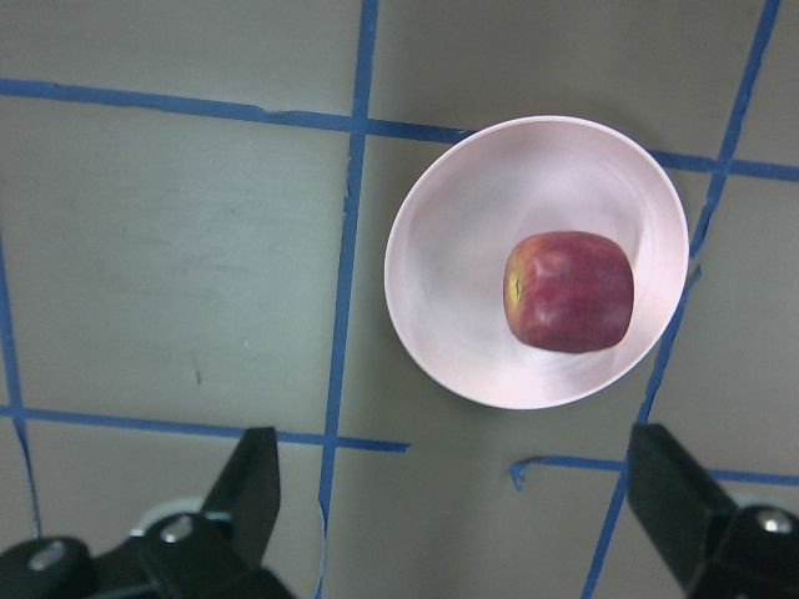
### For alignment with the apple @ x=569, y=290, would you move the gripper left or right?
Right.

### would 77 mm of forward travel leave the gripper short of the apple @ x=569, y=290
Yep.

